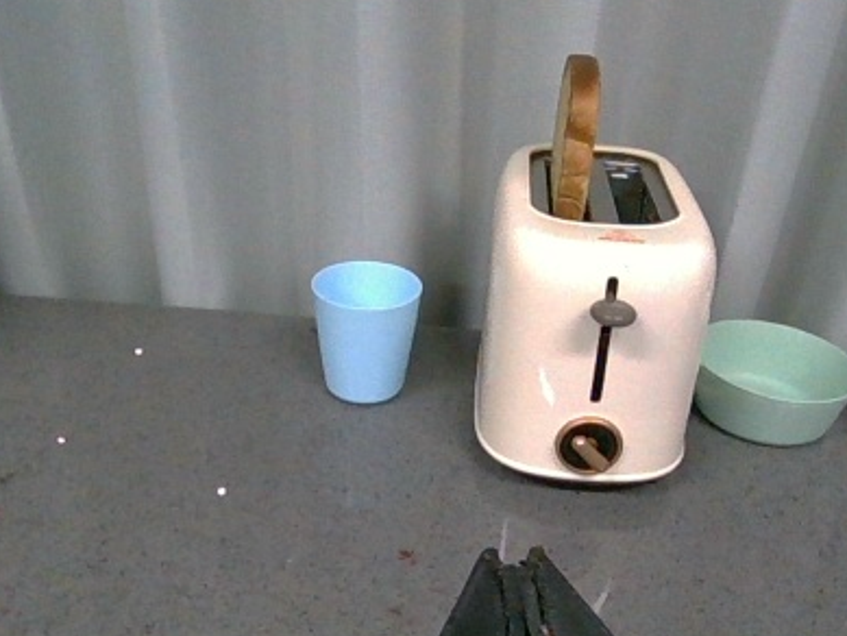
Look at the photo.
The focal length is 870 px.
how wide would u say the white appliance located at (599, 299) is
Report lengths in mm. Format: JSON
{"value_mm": 124}

